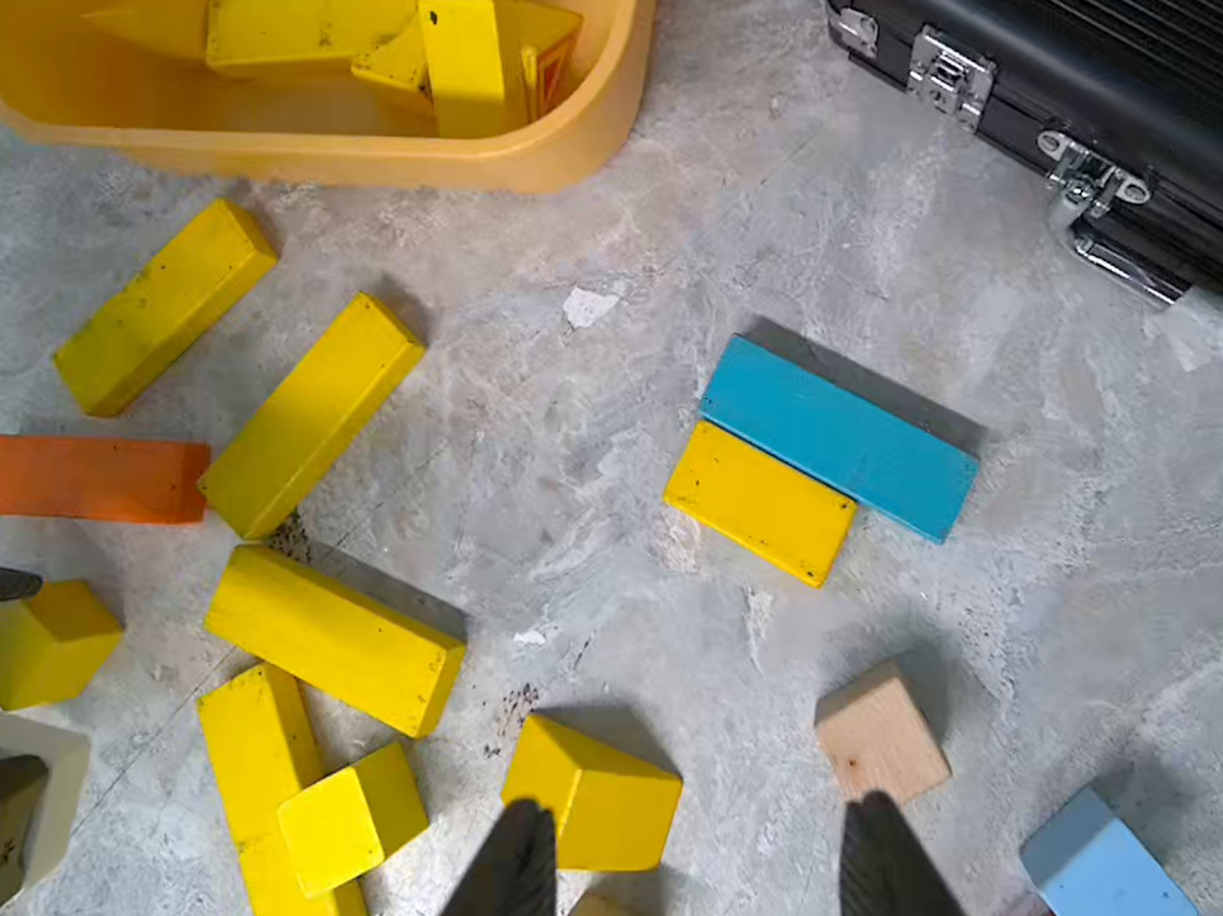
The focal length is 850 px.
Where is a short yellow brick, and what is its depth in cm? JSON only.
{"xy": [382, 661], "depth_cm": 29.2}
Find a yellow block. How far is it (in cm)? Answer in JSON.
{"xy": [221, 255], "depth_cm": 32.8}
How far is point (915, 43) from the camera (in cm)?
26.5
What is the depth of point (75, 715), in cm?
31.8
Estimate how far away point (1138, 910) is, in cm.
23.6
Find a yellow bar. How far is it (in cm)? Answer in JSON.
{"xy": [745, 493], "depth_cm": 28.5}
